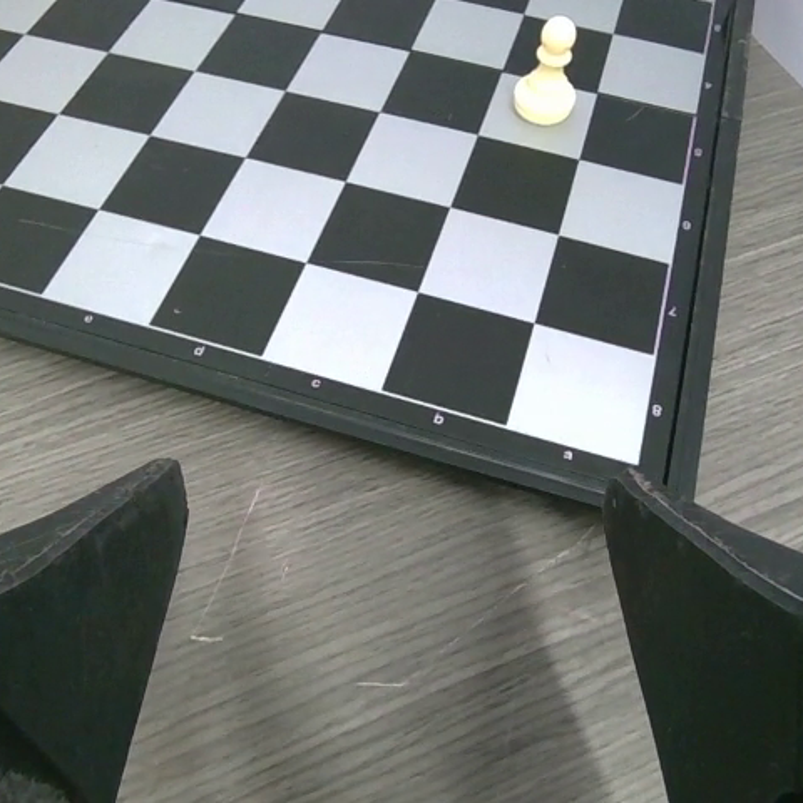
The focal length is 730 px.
The side-to-side move that centers the gripper on the white pawn is five centimetres to the right.
Measured along the approach axis, the fingertips are short of the white pawn by sixteen centimetres.
